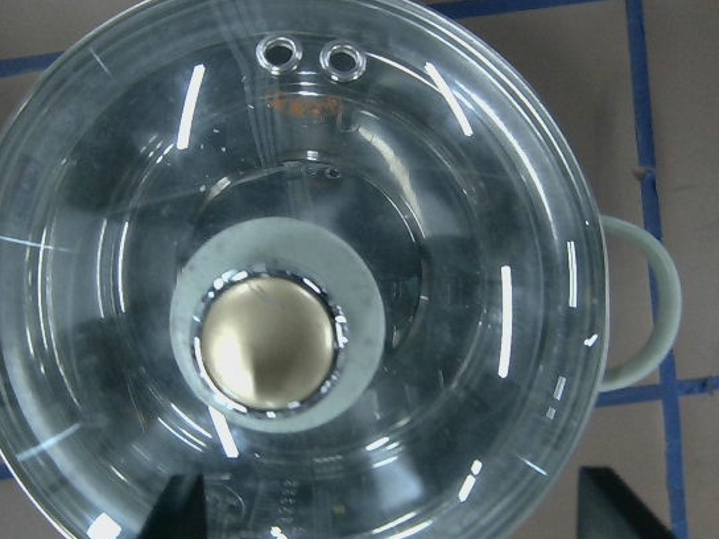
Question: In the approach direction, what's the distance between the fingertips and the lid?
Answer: ~3.8 centimetres

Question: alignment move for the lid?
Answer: 3.0 centimetres left and 6.0 centimetres up

